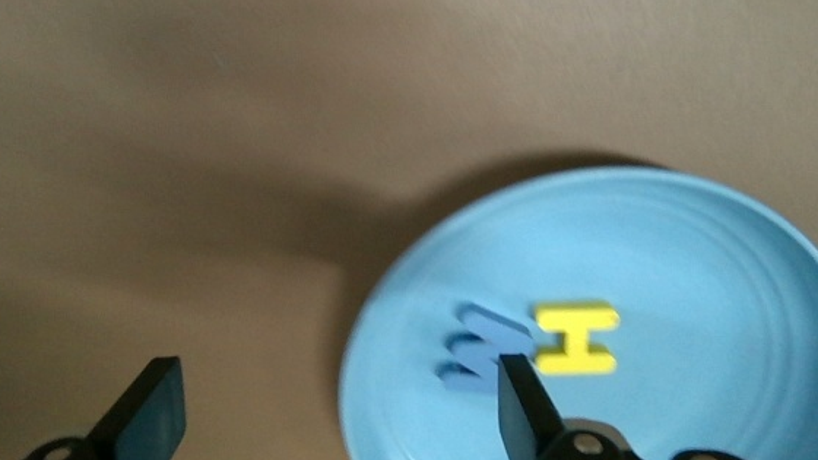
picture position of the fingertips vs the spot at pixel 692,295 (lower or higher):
Lower
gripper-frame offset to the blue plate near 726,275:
Right 147 millimeters, then up 8 millimeters, then forward 55 millimeters
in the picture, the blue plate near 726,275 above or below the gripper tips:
Above
